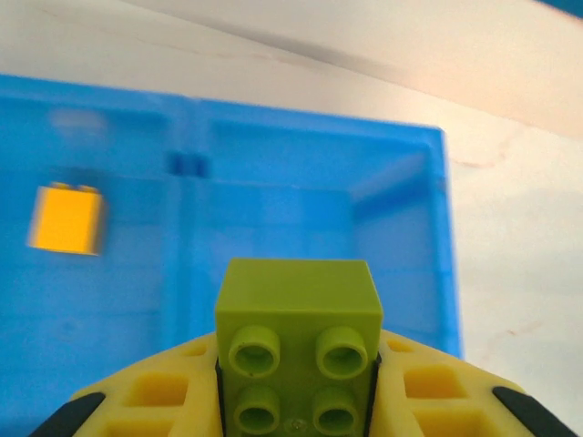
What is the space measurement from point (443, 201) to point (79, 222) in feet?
0.752

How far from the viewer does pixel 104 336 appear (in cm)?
24.7

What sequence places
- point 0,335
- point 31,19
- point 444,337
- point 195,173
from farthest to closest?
1. point 31,19
2. point 0,335
3. point 444,337
4. point 195,173

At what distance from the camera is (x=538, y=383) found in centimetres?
35.0

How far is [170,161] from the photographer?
17.6cm

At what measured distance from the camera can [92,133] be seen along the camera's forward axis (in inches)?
7.57

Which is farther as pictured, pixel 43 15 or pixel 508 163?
pixel 508 163

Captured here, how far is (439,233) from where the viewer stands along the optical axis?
219 millimetres

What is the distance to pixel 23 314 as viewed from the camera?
23.6cm

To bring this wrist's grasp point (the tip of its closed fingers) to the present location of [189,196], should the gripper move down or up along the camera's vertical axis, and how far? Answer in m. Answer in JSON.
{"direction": "up", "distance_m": 0.046}

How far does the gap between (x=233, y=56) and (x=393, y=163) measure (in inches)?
6.83

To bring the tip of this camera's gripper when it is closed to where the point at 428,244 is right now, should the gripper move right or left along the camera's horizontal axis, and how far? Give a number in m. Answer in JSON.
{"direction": "right", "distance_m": 0.085}

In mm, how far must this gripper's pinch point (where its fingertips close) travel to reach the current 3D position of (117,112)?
145

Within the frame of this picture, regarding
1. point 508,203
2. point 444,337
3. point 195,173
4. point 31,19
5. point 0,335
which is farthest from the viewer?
point 508,203

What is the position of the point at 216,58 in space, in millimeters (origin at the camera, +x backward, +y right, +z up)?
(-309, -66, 138)

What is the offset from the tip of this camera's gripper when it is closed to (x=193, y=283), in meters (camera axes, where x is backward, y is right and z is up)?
(-0.074, -0.048, 0.004)

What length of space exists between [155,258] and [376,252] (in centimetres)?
16.9

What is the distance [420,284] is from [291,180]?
124 millimetres

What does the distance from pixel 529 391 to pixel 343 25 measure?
0.381 metres

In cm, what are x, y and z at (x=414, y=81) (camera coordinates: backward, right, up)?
(-35.0, 12.1, 13.4)

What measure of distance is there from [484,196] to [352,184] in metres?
0.166

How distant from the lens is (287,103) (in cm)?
32.2

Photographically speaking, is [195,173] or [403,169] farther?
[403,169]

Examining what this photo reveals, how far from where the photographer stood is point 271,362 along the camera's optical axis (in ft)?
0.229

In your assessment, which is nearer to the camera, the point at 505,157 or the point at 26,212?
the point at 26,212

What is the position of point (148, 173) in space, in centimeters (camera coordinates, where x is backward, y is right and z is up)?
(-25.7, -10.4, 3.2)

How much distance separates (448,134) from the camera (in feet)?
1.207
